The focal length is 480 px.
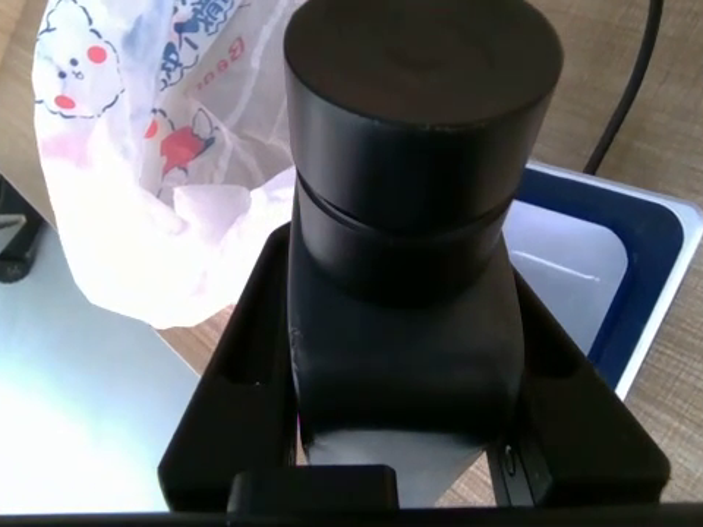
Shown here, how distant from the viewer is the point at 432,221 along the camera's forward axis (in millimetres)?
63

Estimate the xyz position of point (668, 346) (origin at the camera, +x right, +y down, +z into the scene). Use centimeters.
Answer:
(13.6, 3.6, 21.0)

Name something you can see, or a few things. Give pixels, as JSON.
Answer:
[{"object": "scanner", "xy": [607, 278]}]

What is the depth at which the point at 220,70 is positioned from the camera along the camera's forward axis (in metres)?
0.364

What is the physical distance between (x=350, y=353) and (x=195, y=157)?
326mm

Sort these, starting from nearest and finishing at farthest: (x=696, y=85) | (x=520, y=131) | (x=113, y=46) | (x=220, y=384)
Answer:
(x=520, y=131), (x=220, y=384), (x=696, y=85), (x=113, y=46)

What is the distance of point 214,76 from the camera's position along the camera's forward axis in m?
0.367

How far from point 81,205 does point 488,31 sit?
29.3 cm

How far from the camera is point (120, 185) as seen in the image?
11.88 inches

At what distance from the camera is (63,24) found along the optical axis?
0.294 meters

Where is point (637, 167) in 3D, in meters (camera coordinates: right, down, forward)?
(0.133, -0.045, 0.225)

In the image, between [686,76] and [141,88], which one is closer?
[686,76]

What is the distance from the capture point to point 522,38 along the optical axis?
0.061m

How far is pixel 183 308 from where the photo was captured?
0.848ft

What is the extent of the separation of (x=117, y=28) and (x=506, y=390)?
0.356 m

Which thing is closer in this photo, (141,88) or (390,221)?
(390,221)

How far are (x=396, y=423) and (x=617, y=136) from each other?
21.3cm

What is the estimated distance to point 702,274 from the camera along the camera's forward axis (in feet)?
0.679
